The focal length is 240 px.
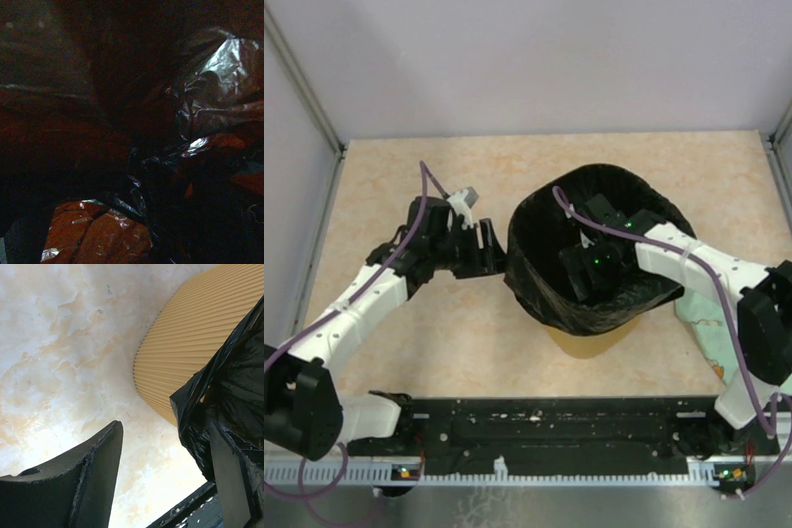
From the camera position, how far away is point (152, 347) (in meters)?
0.262

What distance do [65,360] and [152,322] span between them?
0.113m

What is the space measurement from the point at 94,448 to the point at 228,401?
0.086 metres

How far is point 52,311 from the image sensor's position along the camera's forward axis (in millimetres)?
243

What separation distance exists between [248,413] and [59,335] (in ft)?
0.647

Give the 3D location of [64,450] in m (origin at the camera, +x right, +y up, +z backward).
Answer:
(-0.072, -0.059, -0.270)

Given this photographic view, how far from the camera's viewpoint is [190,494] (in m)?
0.368

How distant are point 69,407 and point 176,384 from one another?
12.1 centimetres

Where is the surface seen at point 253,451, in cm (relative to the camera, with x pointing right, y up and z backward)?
(5.0, -2.3, -9.1)

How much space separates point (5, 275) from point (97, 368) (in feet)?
0.374

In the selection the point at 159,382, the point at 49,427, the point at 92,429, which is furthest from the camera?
the point at 92,429

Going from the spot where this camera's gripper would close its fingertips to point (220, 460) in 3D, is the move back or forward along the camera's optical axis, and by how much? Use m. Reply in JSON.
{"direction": "back", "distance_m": 0.033}

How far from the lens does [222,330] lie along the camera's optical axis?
178mm

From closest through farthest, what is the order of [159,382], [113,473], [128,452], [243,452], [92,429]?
[243,452], [113,473], [159,382], [92,429], [128,452]

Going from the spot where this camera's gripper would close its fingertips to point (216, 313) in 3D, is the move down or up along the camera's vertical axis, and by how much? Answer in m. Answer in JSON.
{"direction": "up", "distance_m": 0.089}

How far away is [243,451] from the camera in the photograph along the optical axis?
9.0 cm

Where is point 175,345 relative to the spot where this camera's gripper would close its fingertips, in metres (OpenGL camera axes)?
(0.021, 0.068, -0.078)

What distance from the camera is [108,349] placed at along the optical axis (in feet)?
0.897

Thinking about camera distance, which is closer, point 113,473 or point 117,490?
point 113,473

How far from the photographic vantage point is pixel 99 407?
28.0 centimetres

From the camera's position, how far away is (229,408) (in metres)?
0.139

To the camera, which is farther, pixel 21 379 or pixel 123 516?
pixel 123 516

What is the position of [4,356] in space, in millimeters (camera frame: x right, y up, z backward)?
(-115, 36, -232)

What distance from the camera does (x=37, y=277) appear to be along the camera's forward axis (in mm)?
233

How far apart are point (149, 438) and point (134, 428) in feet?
0.092

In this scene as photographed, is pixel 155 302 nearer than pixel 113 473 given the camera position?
No

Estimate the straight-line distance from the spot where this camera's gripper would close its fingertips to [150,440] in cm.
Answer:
17.6
